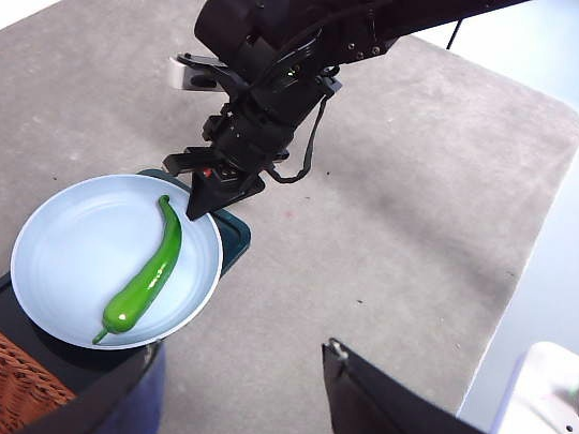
Question: If I want the fingers aimed exactly at the wicker basket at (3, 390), how do I shift them without going forward?
Answer: left by 19.4 cm, then down by 16.5 cm

Question: Compute the displacement from the fingertips to the dark tray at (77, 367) in the end-effector frame.
Answer: left by 15.2 cm, then down by 17.4 cm, then forward by 26.3 cm

